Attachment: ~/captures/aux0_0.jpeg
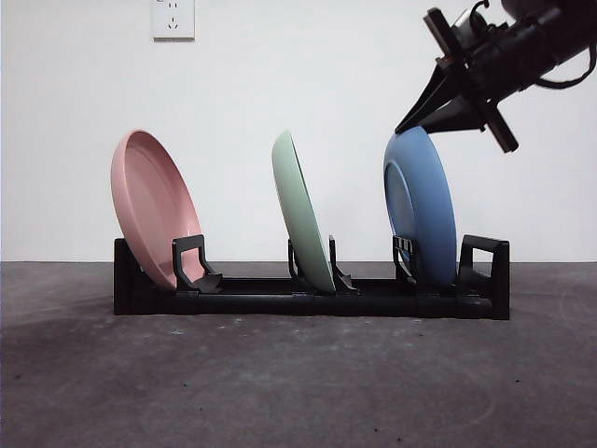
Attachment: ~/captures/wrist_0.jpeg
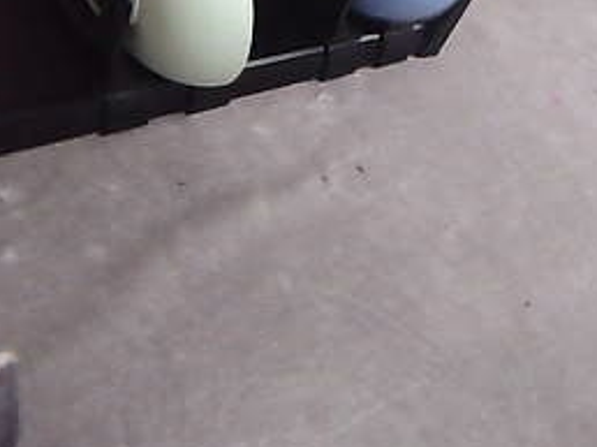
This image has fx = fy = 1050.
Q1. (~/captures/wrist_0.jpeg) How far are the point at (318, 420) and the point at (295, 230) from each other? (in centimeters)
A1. 9.6

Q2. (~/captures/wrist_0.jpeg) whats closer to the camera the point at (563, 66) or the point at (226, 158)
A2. point at (226, 158)

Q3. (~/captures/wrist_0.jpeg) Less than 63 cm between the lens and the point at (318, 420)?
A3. Yes.

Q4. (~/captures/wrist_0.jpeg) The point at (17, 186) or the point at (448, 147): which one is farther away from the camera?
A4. point at (448, 147)

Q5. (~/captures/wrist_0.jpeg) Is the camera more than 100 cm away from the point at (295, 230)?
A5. No.

